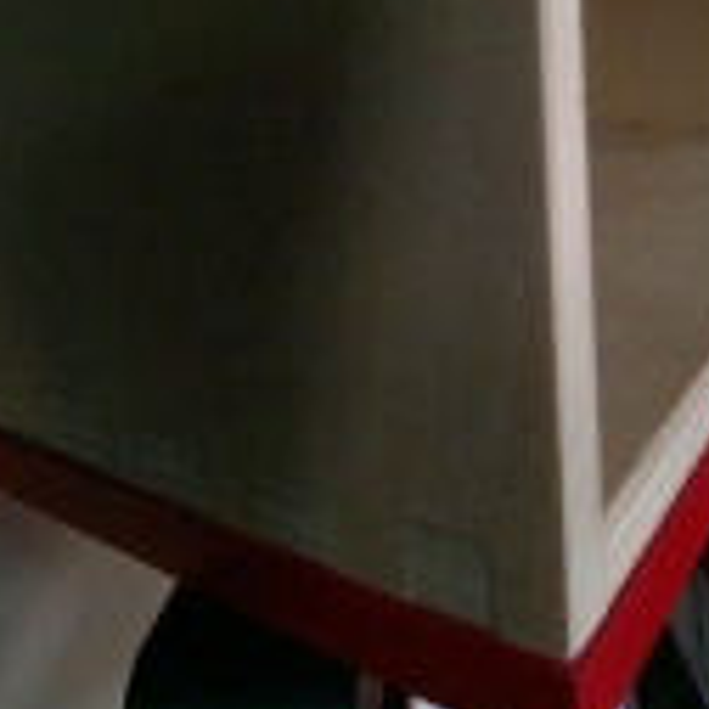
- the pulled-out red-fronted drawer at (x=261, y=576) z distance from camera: 7.9 centimetres
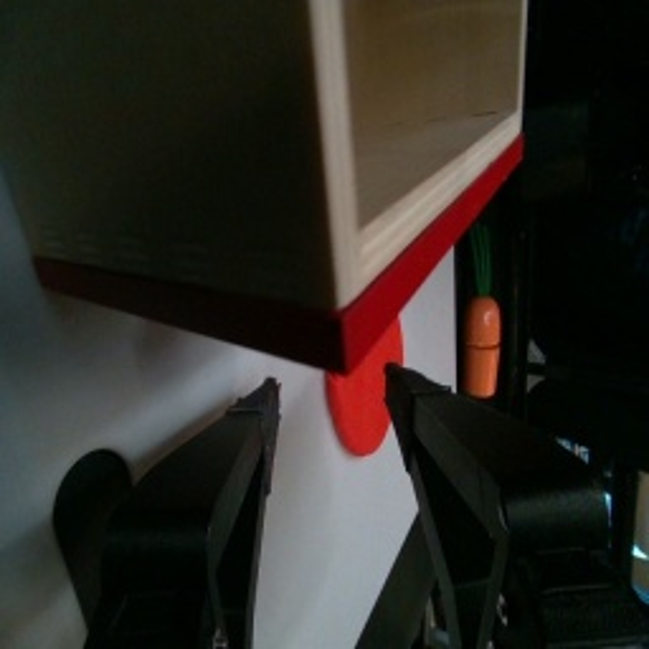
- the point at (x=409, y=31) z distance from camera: 11.9 centimetres
